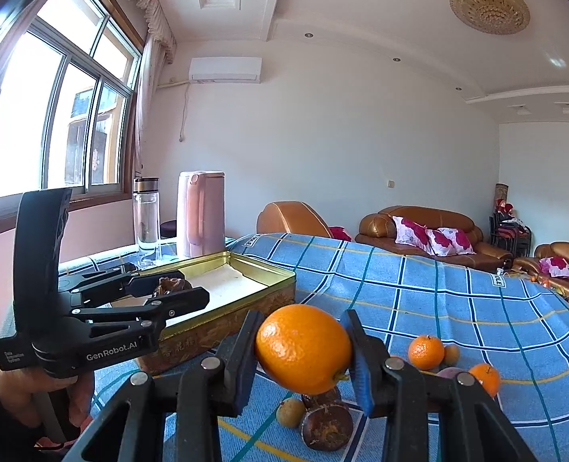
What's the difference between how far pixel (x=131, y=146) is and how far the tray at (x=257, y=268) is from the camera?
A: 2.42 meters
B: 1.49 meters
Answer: B
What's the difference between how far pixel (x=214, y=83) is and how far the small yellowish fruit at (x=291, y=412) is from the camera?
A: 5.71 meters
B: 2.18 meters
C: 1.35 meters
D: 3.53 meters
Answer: B
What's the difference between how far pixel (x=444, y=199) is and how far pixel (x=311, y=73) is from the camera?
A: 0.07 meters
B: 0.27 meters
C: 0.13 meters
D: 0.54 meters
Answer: D
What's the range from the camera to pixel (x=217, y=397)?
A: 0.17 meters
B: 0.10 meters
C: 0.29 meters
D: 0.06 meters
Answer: D
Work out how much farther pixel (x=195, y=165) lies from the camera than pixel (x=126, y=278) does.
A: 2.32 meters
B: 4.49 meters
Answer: A
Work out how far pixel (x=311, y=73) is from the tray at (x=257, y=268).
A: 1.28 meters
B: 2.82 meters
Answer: B
